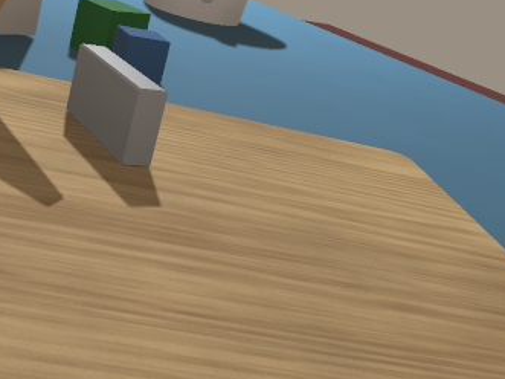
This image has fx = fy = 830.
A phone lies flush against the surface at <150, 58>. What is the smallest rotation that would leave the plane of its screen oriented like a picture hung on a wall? around 0 degrees
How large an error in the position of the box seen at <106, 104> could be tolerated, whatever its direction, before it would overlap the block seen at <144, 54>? around 7.8 cm
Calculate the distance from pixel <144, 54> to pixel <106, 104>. around 11.7 cm
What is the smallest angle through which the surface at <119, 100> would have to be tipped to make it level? around 90 degrees
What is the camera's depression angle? around 19 degrees
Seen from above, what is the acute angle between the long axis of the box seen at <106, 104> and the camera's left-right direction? around 58 degrees
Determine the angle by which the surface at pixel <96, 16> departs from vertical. around 1 degree
